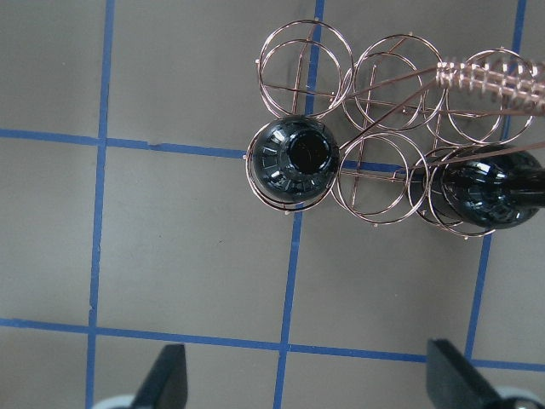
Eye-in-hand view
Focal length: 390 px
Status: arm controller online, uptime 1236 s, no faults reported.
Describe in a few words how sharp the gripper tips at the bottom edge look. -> Blurry and out of focus
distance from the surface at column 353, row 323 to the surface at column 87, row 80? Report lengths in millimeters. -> Approximately 442 mm
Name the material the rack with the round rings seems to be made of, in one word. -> Metal
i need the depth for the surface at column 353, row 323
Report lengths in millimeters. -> Approximately 503 mm
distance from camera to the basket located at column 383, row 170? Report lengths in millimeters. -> Approximately 482 mm
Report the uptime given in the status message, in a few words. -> 1236 s
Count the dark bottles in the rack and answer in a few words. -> Two bottles
